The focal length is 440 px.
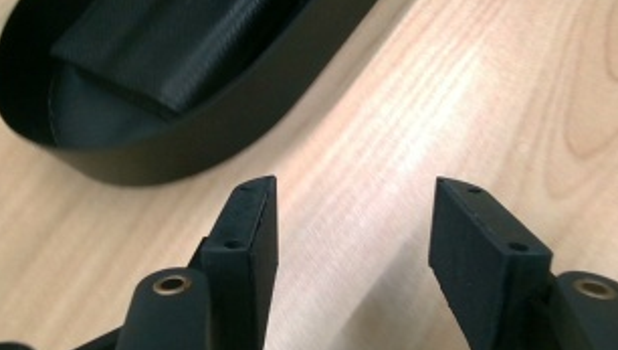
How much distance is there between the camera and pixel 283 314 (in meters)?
0.136

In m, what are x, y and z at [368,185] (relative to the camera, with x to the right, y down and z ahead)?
(0.020, 0.004, 0.147)

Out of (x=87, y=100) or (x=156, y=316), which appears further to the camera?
(x=87, y=100)

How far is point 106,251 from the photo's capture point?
0.168 m

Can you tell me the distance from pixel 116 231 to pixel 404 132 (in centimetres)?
11.6

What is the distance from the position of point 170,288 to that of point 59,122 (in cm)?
17.6

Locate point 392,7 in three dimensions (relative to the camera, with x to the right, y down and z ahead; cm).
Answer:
(3.4, -6.8, 17.9)

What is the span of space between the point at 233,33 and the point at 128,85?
0.046 metres

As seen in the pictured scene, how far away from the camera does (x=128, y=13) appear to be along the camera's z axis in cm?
19.8

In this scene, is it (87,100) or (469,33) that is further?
(87,100)

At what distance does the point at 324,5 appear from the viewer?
0.156 metres

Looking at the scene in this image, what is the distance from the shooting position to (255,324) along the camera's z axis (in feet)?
0.252

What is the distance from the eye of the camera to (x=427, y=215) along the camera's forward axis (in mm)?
136

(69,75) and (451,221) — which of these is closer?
(451,221)

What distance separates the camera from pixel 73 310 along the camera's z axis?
0.161 metres

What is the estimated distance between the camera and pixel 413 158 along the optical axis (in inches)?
5.77

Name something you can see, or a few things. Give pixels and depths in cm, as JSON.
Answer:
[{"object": "single black oval tray", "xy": [166, 152], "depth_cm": 15.5}]

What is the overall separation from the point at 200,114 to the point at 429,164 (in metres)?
0.077
